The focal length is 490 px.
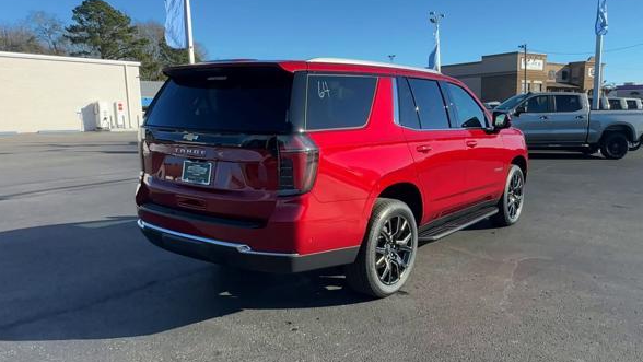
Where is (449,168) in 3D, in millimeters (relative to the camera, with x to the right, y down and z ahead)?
(1270, -119, 4823)

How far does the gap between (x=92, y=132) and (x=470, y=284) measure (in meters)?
38.4

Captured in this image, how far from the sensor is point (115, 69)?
41666mm

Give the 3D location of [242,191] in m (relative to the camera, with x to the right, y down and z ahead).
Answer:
(-0.55, 0.08, 3.42)

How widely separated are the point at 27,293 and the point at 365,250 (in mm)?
2994

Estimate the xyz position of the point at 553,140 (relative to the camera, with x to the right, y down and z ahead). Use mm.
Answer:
(7234, -1261, 15152)

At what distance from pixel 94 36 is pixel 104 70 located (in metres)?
30.1

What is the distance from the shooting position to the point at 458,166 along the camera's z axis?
499cm

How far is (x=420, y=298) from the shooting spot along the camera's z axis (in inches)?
165

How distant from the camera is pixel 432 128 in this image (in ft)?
15.2

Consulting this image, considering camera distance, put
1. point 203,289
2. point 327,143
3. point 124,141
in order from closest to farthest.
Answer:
point 327,143 → point 203,289 → point 124,141

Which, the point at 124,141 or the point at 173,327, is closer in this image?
the point at 173,327

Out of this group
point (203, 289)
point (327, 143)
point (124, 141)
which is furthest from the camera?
point (124, 141)

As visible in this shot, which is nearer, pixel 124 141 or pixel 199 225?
pixel 199 225

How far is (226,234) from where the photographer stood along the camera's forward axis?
345 centimetres

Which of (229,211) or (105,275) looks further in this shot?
(105,275)

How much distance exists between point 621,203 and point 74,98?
1591 inches

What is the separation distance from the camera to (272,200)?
3.32m

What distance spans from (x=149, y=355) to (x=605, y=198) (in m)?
8.19

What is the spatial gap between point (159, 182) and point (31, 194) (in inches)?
268

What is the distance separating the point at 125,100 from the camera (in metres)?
42.6

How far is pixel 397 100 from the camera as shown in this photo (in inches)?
168

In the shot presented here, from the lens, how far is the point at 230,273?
15.6 ft
